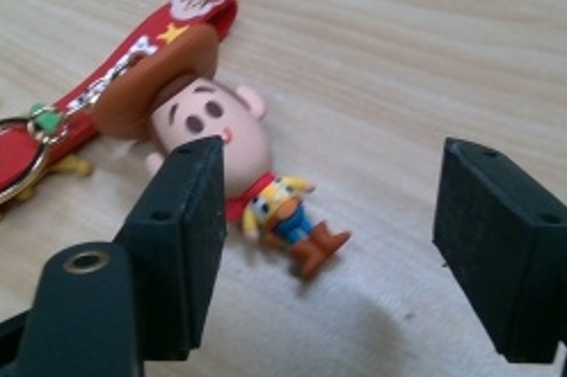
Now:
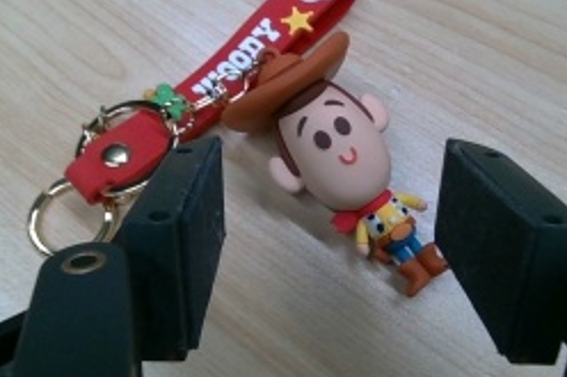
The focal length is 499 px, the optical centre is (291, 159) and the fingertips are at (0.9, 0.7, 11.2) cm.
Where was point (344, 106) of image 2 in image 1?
[214, 92]
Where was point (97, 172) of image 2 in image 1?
out of view
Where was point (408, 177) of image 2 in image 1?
[297, 168]
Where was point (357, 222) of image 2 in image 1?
[243, 209]
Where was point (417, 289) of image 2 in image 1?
[311, 270]
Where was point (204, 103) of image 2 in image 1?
[74, 110]
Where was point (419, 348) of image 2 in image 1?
[327, 336]
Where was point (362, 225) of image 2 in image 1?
[248, 210]
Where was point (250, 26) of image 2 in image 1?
[127, 44]
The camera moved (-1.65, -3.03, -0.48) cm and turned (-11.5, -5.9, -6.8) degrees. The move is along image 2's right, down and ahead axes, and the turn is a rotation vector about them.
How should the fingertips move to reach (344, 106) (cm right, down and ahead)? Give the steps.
In image 1: (214, 92)
Lens distortion: small
Without the rotation = (214, 92) rotated by (11.5, 5.9, 6.8) degrees = (278, -19)
Disparity in y = -19 - 106 = -125 px
Pixels from centre = -19 - 159 = -178 px
Depth = (focal length * move down - pixels from centre * move ahead) / disparity = (499 * (-3.03) - (-178) * (-0.48)) / (-125) = (-1511.97 - 85.44) / (-125) = -1597.41 / (-125) = 12.8 cm
Right of the camera = (x - centre x) * depth / focal length = (344 - 291) * 12.8 / 499 = 1.4 cm
Down from the camera = (y - centre y) * depth / focal length = (106 - 159) * 12.8 / 499 = -1.4 cm
Offset = (right, down, depth) - fingertips = (1.4, -1.4, 12.8) - (0.9, 0.7, 11.2) = (0.5, -2.1, 1.6) cm
Would closing now pinch that exact spot? no
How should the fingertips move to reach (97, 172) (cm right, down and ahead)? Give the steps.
In image 1: out of view, so can't triangulate
Estimated depth ≈ 13.0 cm
Right of the camera = (x - centre x) * depth / focal length = (97 - 291) * 13.0 / 499 = -5.1 cm
Down from the camera = (y - centre y) * depth / focal length = (172 - 159) * 13.0 / 499 = 0.3 cm
Offset = (right, down, depth) - fingertips = (-5.1, 0.3, 13.0) - (0.9, 0.7, 11.2) = (-6.0, -0.4, 1.8) cm
Would closing now pinch that exact spot? no
